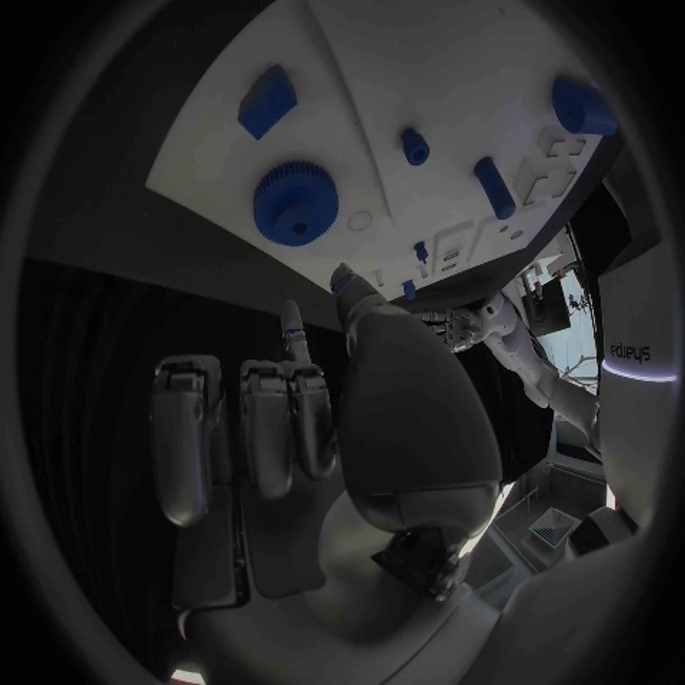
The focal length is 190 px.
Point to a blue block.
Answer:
[269,100]

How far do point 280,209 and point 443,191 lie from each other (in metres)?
0.126

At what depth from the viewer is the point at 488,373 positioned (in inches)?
42.82

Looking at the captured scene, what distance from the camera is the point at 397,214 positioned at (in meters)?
0.155

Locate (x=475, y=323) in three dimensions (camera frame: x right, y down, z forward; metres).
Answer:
(0.316, -0.034, 0.372)

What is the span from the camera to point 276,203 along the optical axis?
10.4cm

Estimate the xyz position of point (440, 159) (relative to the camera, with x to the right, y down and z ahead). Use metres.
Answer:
(0.068, -0.097, 0.094)

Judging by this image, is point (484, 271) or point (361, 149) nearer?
point (361, 149)

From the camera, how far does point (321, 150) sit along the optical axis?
0.311ft

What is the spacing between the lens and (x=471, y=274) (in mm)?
359

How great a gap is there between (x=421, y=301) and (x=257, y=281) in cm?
40.6

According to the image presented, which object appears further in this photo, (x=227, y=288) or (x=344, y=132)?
(x=227, y=288)

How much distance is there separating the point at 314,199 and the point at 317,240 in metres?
0.064

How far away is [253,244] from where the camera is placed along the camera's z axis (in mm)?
154

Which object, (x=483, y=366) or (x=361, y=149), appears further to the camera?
(x=483, y=366)

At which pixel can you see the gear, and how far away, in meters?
[297, 204], 0.104 meters

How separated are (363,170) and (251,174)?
74 millimetres

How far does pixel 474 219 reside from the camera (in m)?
0.177

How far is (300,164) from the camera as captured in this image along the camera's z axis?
0.311 ft
